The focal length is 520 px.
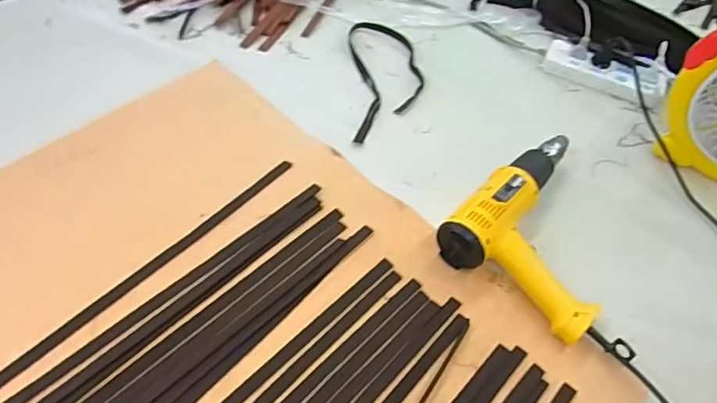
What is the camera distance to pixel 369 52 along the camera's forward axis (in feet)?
3.018

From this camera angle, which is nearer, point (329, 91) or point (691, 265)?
point (691, 265)

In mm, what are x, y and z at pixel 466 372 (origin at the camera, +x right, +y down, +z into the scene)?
(120, 190, 575)

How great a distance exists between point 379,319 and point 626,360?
0.283 metres

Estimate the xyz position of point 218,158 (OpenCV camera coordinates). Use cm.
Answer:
(-20.3, -6.2, 74.9)

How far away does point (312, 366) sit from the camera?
1.855 ft

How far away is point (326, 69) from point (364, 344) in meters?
0.502

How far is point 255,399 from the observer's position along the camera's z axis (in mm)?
540

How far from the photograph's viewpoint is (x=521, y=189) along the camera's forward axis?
2.206ft

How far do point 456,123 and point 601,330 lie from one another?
0.384m

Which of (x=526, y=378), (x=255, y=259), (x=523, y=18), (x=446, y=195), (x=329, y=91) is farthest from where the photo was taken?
(x=523, y=18)

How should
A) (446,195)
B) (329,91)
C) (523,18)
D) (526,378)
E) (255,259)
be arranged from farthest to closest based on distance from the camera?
1. (523,18)
2. (329,91)
3. (446,195)
4. (255,259)
5. (526,378)

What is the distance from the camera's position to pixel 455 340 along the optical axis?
23.56 inches

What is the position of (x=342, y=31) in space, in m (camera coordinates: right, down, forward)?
(-0.030, -0.315, 0.959)

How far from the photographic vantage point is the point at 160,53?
2.944 ft

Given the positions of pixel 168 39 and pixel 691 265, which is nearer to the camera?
pixel 691 265

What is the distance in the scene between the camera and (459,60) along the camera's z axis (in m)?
0.926

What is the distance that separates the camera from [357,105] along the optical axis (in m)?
0.842

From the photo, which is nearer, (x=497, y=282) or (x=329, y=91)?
(x=497, y=282)

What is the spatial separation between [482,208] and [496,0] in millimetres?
586

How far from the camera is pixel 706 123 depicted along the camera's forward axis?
77.6 centimetres

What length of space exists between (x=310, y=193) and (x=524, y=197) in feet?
0.935

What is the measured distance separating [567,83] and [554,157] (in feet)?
0.819
